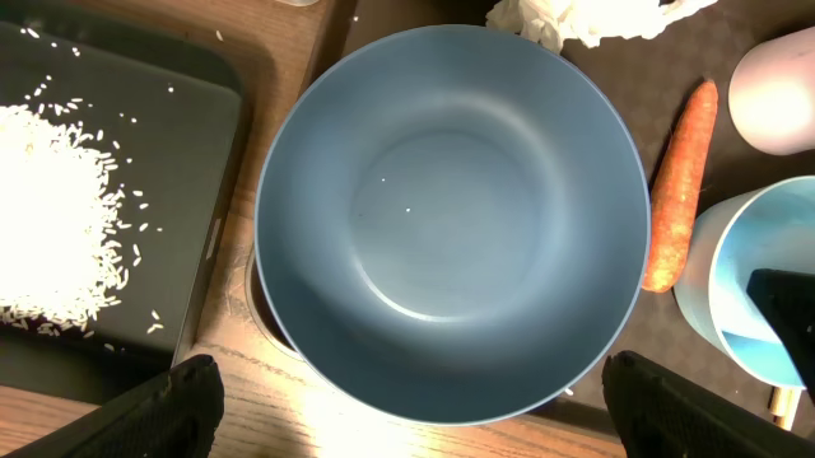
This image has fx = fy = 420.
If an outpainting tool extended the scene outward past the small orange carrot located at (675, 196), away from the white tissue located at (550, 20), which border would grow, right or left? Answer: right
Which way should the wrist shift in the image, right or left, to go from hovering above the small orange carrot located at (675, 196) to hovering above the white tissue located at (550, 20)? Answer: left
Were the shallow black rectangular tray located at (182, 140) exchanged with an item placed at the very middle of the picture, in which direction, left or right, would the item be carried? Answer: left
